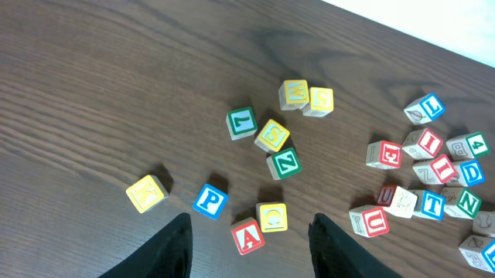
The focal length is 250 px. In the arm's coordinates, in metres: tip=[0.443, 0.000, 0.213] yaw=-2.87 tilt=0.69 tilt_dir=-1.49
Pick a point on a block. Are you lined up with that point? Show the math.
Block: at (147, 192)
Where the gripper would land, going straight down: (220, 206)
Gap right in the picture ≈ -0.078 m
Gap up in the picture ≈ 0.013 m
Picture right, in the arm's axes = (cos(yaw), sin(yaw)) = (cos(-2.87), sin(-2.87)) = (-0.963, -0.268)
Picture up, in the arm's axes = (-sin(yaw), cos(yaw)) = (0.268, -0.963)
Move = gap right * picture right + gap up * picture up = -0.078 * (-0.963, -0.268) + 0.013 * (0.268, -0.963) = (0.079, 0.008) m
Goal = tip + move = (0.443, 0.000) + (0.079, 0.008) = (0.522, 0.008) m
Length of the move = sqrt(0.079^2 + 0.008^2) = 0.079 m
Lined up (within 0.02 m)? 0.079 >= 0.02, so no
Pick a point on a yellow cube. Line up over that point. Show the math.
Yellow cube: at (272, 137)
Where the gripper would land, going straight down: (220, 206)
Gap right in the picture ≈ 0.058 m
Gap up in the picture ≈ 0.079 m
Picture right, in the arm's axes = (cos(yaw), sin(yaw)) = (cos(-2.87), sin(-2.87)) = (-0.963, -0.268)
Picture up, in the arm's axes = (-sin(yaw), cos(yaw)) = (0.268, -0.963)
Move = gap right * picture right + gap up * picture up = 0.058 * (-0.963, -0.268) + 0.079 * (0.268, -0.963) = (-0.035, -0.092) m
Goal = tip + move = (0.443, 0.000) + (-0.035, -0.092) = (0.408, -0.092) m
Length of the move = sqrt((-0.035)^2 + (-0.092)^2) = 0.098 m
Lined up before moving (within 0.02 m)? 0.098 >= 0.02, so no
